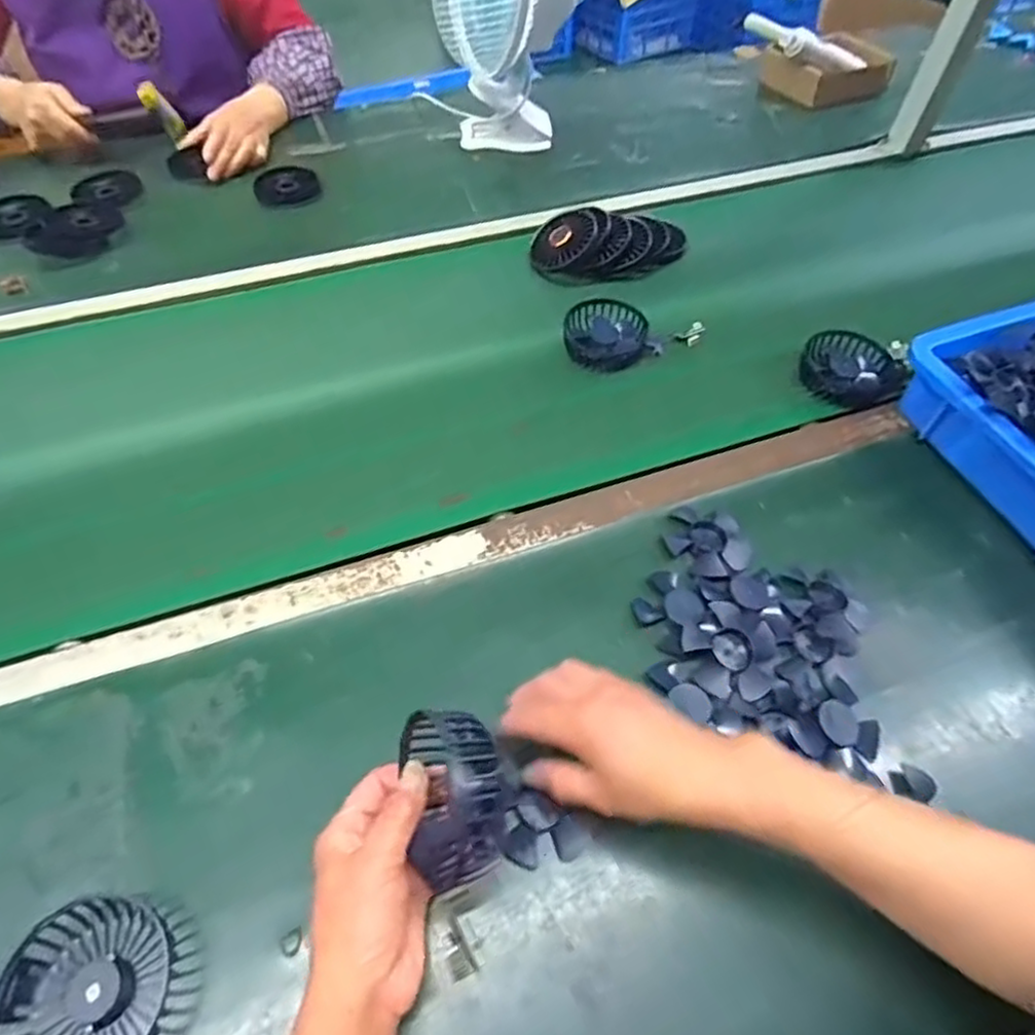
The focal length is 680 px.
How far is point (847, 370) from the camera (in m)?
0.70
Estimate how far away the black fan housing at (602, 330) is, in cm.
73.4
